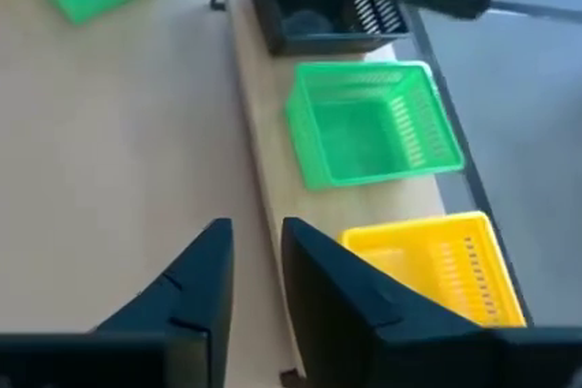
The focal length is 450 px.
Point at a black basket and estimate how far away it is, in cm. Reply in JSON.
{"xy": [320, 19], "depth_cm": 49.2}
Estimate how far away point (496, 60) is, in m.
1.958
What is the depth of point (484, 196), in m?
1.639
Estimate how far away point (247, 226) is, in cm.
42.8
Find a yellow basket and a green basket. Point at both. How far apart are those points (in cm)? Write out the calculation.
Yellow basket: at (436, 253), depth ≈ 41.5 cm
Green basket: at (369, 126), depth ≈ 45.6 cm
Difference across the image ≈ 13.3 cm
Depth difference = 45.6 - 41.5 = 4.1 cm
Total distance = sqrt(difference across the image^2 + depth difference^2) = sqrt(13.3^2 + 4.1^2) = 13.9 cm
